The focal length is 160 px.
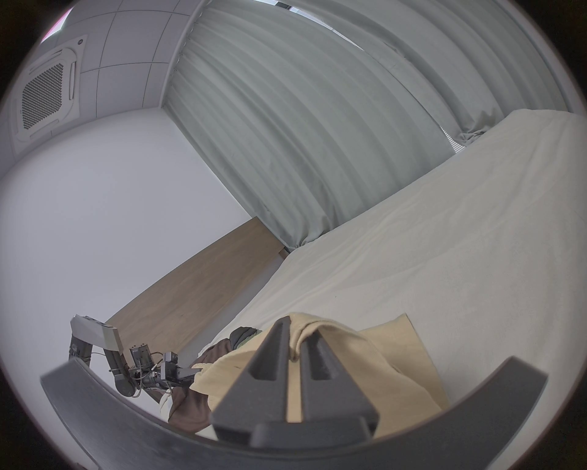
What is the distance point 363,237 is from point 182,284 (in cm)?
105.2

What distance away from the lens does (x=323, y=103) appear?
2.494 feet

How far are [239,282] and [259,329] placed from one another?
0.58 m

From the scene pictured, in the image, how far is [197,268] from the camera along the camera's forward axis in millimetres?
949

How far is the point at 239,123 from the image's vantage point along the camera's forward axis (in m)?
1.08

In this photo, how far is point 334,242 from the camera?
86.9 centimetres

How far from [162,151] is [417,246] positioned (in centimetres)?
196.8

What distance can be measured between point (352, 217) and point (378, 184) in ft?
0.93

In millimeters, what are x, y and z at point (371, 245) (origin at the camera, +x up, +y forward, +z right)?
(-35, 534, 285)

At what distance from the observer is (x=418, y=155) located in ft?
2.24

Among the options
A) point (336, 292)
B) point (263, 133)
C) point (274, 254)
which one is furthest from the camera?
point (274, 254)

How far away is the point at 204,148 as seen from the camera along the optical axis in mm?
1321

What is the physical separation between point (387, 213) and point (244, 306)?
1037mm

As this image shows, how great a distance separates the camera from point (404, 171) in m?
0.76

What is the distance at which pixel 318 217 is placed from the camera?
1167 millimetres

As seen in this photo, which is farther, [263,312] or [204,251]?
[204,251]

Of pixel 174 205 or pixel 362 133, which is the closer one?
pixel 362 133

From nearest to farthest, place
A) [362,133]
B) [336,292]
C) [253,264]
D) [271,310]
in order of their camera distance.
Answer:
[336,292], [271,310], [362,133], [253,264]

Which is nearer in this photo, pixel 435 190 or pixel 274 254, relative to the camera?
pixel 435 190

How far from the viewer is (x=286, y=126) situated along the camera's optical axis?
0.94 meters

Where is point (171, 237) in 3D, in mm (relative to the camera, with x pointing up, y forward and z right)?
(-15, 955, -862)

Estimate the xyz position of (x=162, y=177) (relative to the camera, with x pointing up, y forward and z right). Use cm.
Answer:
(49.2, 107.0, -111.9)

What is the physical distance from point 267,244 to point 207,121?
51.67 inches
